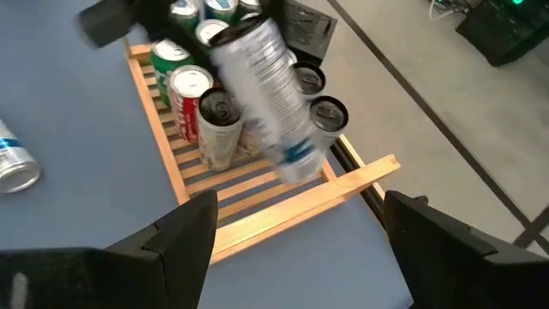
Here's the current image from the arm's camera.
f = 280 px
Compute the distance along the gripper's forward axis from the finger tips to the silver can @ x=249, y=51.
13.6 cm.
how much to nudge the hand left or right for the black-topped can @ x=311, y=77
Right by 3.4 cm.
Determine whether the silver can @ x=249, y=51 is positioned to the right of the gripper in the frame.
Nope.
